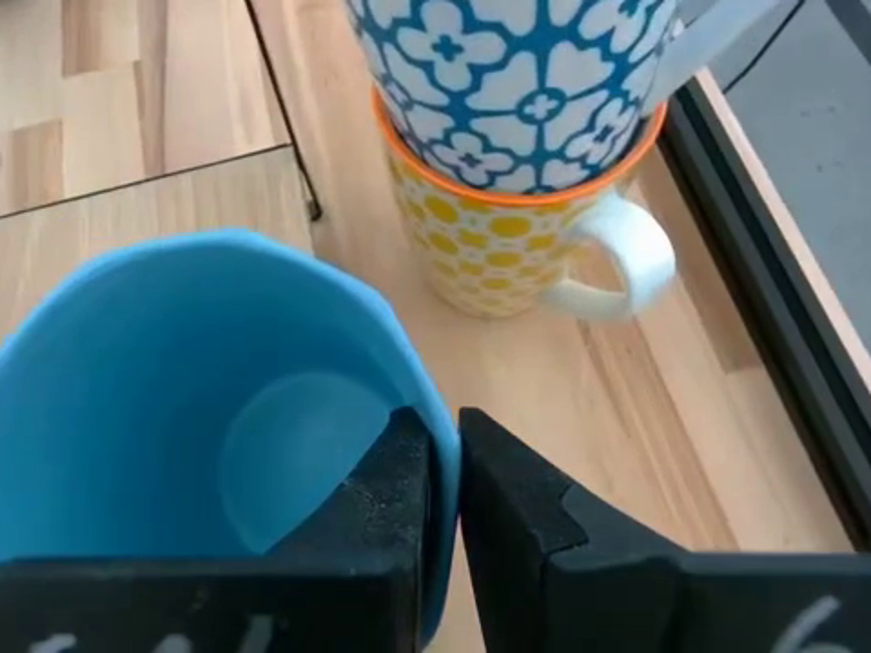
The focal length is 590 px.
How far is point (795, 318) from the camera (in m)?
0.232
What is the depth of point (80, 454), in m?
0.131
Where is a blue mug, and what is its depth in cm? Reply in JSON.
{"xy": [185, 396], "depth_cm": 15.6}
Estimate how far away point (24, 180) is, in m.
0.309
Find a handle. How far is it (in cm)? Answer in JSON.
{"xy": [614, 224], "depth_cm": 16.5}
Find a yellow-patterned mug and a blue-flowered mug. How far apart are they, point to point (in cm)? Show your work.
Yellow-patterned mug: pixel (496, 238), depth ≈ 17.5 cm
Blue-flowered mug: pixel (521, 80), depth ≈ 12.3 cm
Difference in the image plane ≈ 2.5 cm
Depth difference = 17.5 - 12.3 = 5.2 cm
Distance = √(difference in the image plane² + depth difference²) = √(2.5² + 5.2²) = 5.8 cm
